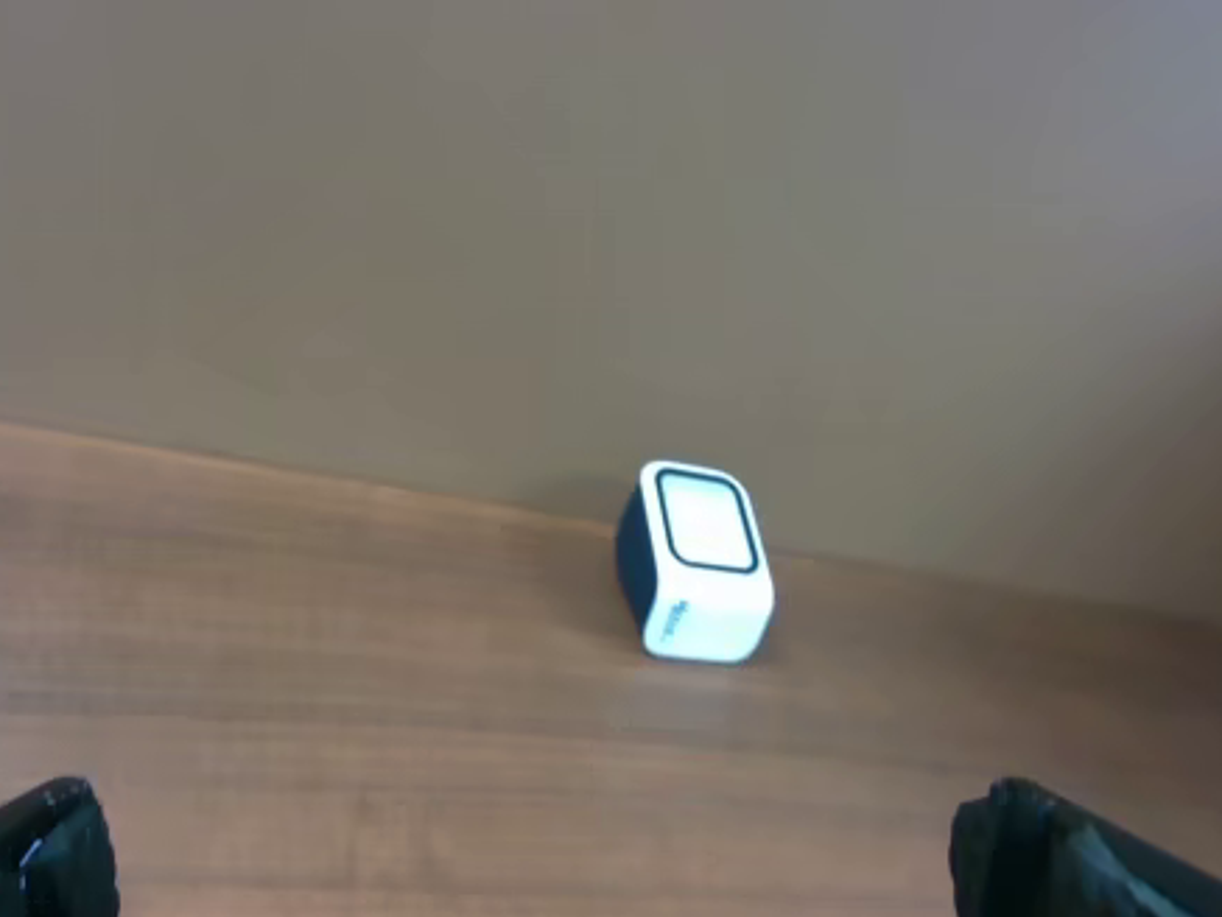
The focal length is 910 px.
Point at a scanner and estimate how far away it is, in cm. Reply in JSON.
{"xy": [700, 560], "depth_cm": 61.5}
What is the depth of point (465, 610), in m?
0.601
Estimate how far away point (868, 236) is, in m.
0.636
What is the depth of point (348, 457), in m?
0.681
